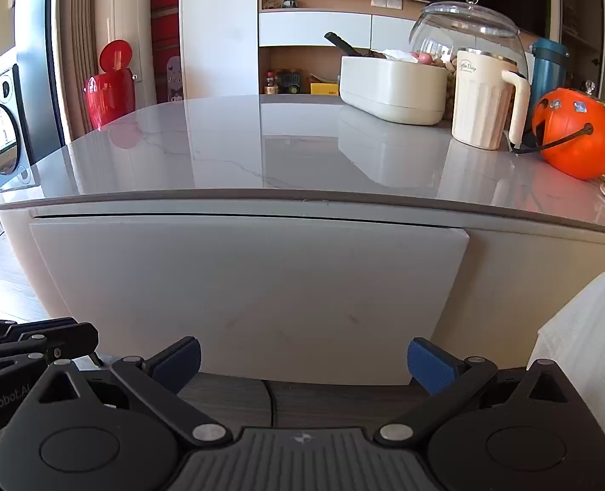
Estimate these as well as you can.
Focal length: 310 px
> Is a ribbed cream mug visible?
yes
